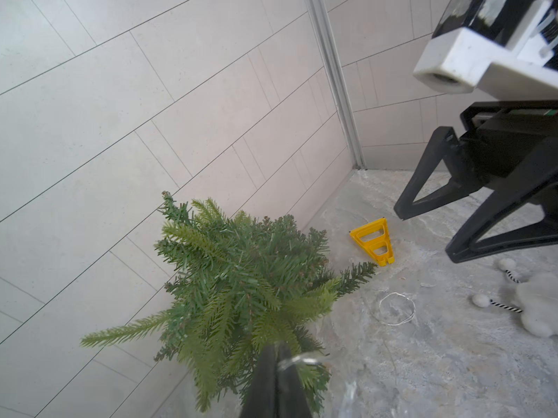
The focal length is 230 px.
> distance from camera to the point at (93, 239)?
0.433 metres
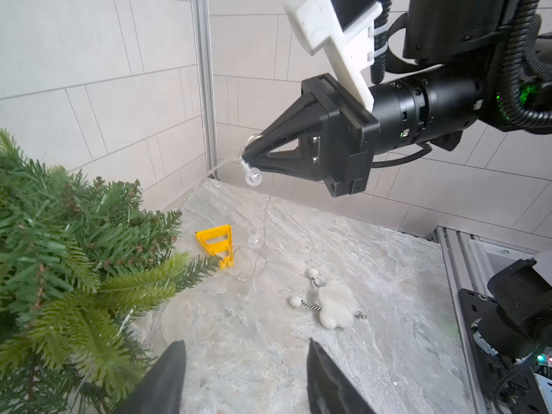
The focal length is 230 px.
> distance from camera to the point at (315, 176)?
0.227 metres
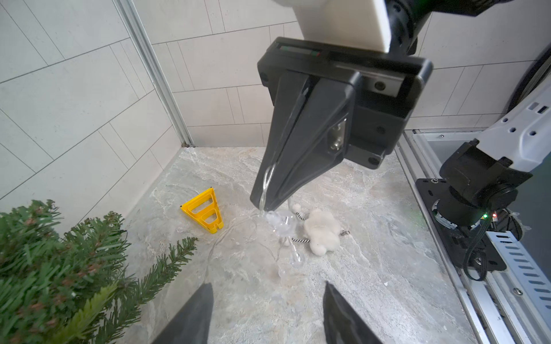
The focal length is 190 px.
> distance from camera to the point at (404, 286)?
0.326 metres
